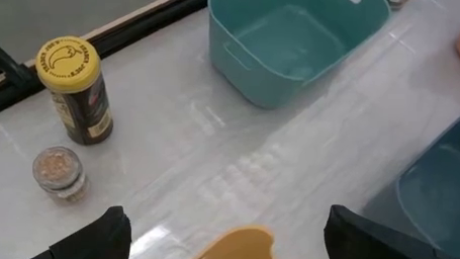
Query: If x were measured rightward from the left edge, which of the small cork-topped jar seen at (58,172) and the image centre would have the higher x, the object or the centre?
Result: The centre
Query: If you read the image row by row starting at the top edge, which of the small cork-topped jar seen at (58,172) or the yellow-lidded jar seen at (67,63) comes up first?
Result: The yellow-lidded jar
